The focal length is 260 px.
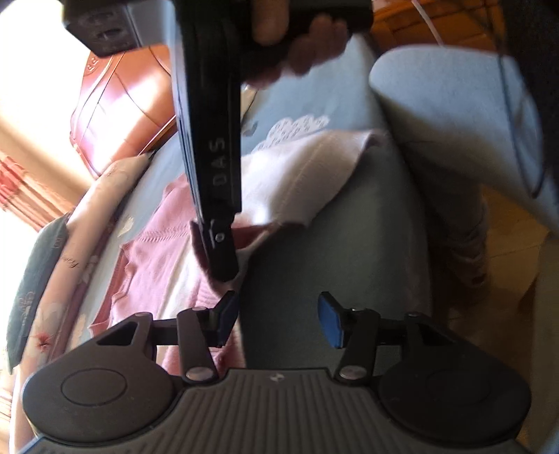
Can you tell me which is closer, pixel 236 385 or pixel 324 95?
pixel 236 385

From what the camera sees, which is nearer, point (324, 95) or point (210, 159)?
point (210, 159)

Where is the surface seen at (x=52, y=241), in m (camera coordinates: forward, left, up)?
(0.747, 0.888, -0.022)

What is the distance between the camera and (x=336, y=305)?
0.381 ft

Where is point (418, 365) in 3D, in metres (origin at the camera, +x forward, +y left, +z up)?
(0.058, -0.039, -0.036)

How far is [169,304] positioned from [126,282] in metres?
0.223

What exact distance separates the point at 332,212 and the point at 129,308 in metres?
0.365

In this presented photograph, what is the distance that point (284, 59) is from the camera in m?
0.112

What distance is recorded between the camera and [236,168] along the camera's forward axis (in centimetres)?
8.8

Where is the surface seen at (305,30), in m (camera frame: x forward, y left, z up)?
(0.105, -0.015, 0.108)

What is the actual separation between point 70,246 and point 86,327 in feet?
1.291

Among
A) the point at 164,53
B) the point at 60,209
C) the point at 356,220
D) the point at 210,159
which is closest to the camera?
the point at 210,159

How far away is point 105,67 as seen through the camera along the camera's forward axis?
2.761ft

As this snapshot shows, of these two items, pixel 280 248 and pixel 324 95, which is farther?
pixel 324 95

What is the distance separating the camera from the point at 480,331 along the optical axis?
1.593 feet

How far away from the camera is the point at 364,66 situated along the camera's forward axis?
325 mm

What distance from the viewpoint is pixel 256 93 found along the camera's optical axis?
0.540 m

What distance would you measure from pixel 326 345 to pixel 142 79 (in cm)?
115.7

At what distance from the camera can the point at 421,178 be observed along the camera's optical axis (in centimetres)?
31.2

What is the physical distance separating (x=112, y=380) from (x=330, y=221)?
190mm

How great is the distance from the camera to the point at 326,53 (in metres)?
0.118

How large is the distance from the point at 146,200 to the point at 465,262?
2.718 ft

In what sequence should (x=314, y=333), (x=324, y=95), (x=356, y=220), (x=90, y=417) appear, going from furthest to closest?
(x=324, y=95)
(x=356, y=220)
(x=314, y=333)
(x=90, y=417)
